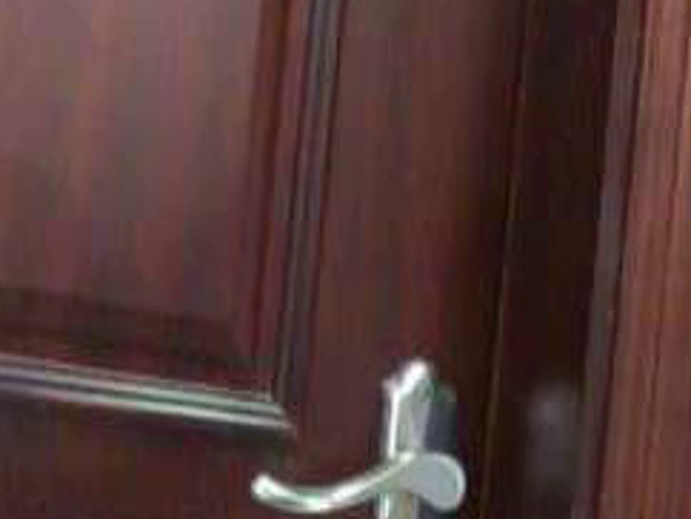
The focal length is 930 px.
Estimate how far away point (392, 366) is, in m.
0.552
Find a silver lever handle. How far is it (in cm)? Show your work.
Pixel: (429, 477)
Opposite edges: (252, 485), (463, 481)
Apparent size = sqrt((463 - 252)^2 + (485 - 481)^2) = 211 px
Real size ≈ 11.8 cm
Depth = focal length * real size / apparent size = 930 * 11.8 / 211 = 52.0 cm
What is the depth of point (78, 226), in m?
0.510
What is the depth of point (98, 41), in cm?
50.9
